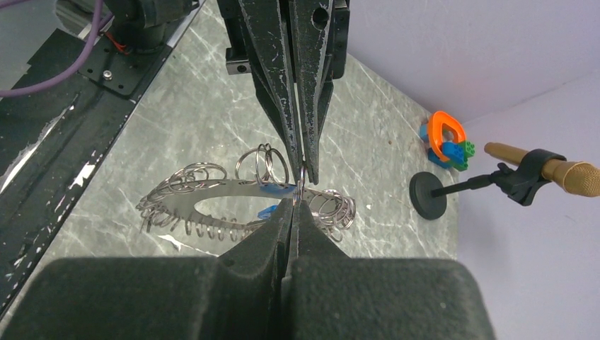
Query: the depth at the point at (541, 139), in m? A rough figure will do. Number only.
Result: 0.67
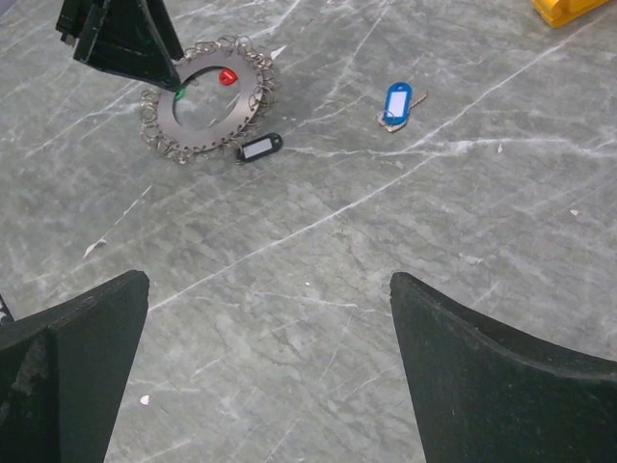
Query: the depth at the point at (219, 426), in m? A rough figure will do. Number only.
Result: 0.35
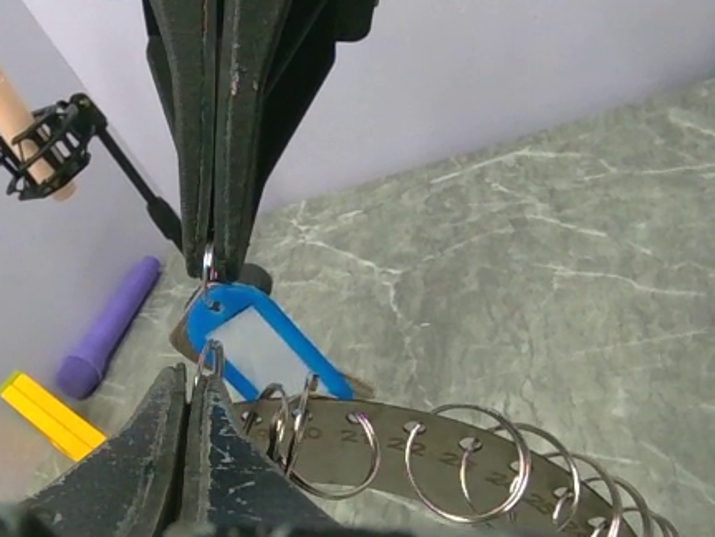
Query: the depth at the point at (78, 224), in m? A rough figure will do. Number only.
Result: 0.85
